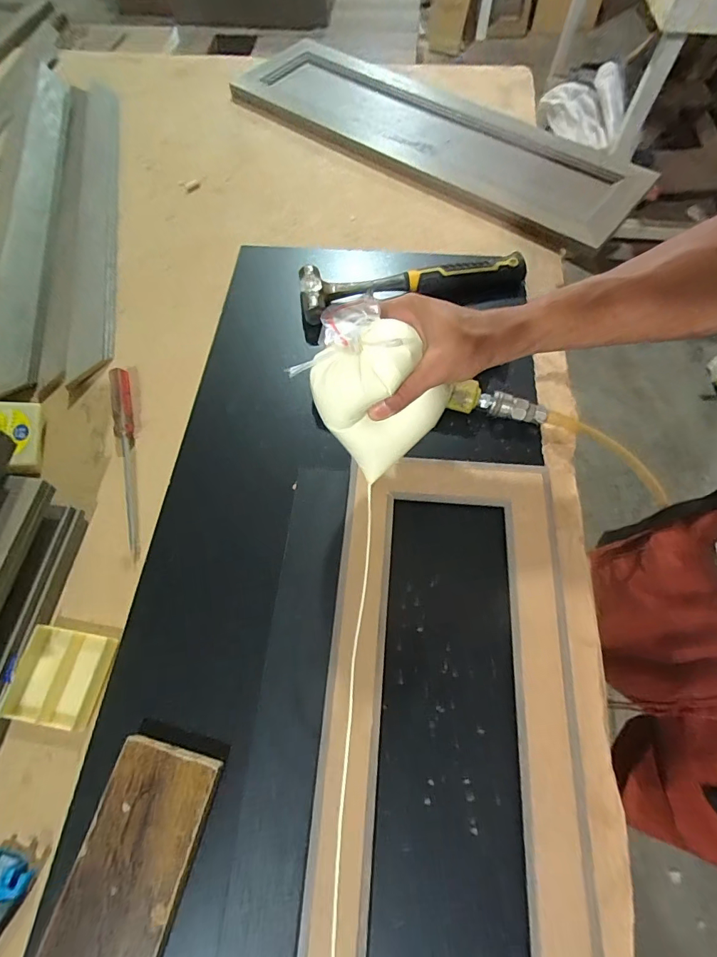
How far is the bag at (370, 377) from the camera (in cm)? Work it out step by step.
Opposite edges: (326, 313), (421, 440)
Actual size across the view ≈ 12.4 cm
Size in pixels = √((421 − 326)² + (440 − 313)²) = 159 px
Focal length ≈ 430 px
Distance = focal length × actual size ÷ size in pixels = 430 × 12.4 ÷ 159 = 33.5 cm
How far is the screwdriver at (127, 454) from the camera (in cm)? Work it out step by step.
Opposite edges: (117, 367), (139, 558)
Actual size across the view ≈ 19.9 cm
Size in pixels = √((139 − 117)² + (558 − 367)²) = 192 px
Distance = focal length × actual size ÷ size in pixels = 430 × 19.9 ÷ 192 = 44.6 cm
